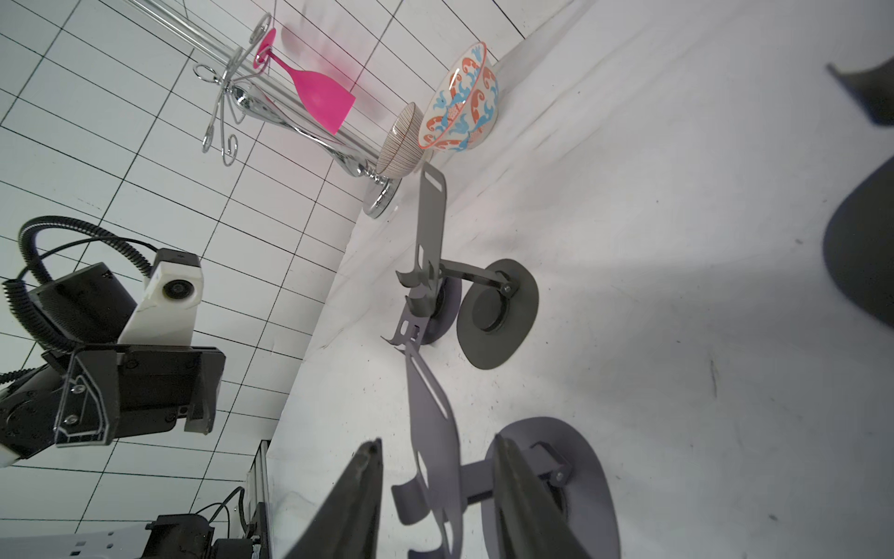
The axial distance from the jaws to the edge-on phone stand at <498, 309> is 144 millimeters.
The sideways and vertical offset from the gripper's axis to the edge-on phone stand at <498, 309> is 48 millimeters right and 39 millimeters down.
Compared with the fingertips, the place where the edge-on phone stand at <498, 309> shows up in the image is higher.
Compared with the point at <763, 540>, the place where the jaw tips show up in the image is higher.
